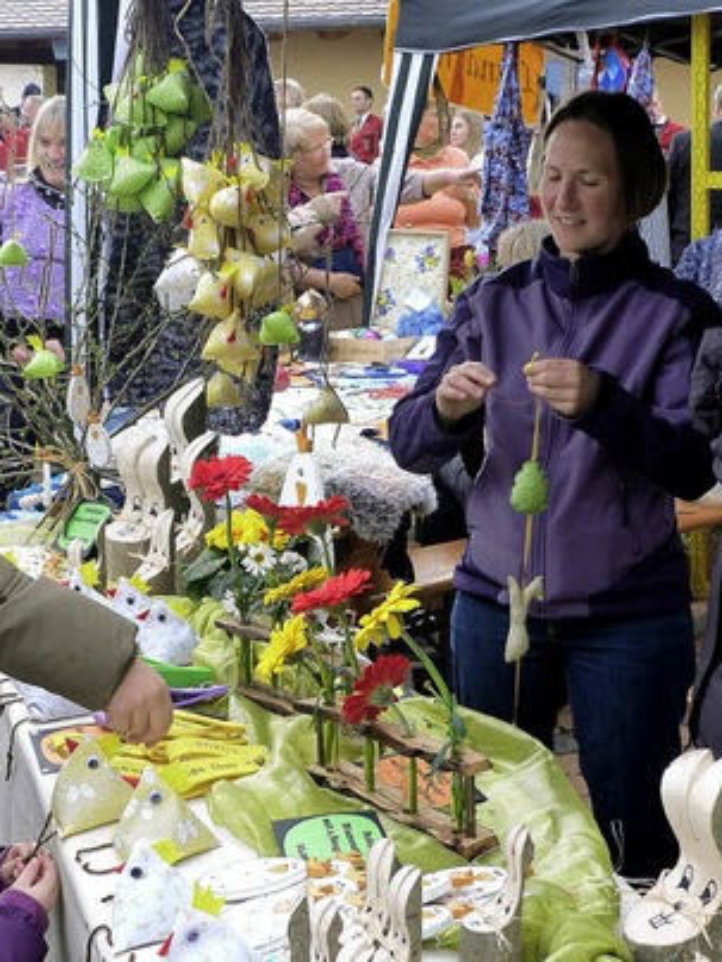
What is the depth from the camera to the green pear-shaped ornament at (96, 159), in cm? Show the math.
Edges: (104, 131), (78, 178)
Physical span across the line of sight ≈ 11.0 cm
Span in the image = √((104 - 78)² + (178 - 131)²) = 54 px
Focal length ≈ 1520 px
Distance from the camera = focal length · physical span / span in the image = 1520 · 11.0 / 54 = 309.6 cm
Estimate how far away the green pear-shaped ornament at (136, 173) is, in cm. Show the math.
Edges: (111, 174), (156, 174)
Physical span across the line of sight ≈ 9.1 cm
Span in the image = 156 - 111 = 45 px
Distance from the camera = focal length · physical span / span in the image = 1520 · 9.1 / 45 = 307.4 cm
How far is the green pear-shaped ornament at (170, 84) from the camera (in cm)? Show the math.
Edges: (172, 60), (172, 114)
Physical span across the line of sight ≈ 11.0 cm
Span in the image = 114 - 60 = 54 px
Distance from the camera = focal length · physical span / span in the image = 1520 · 11.0 / 54 = 309.6 cm
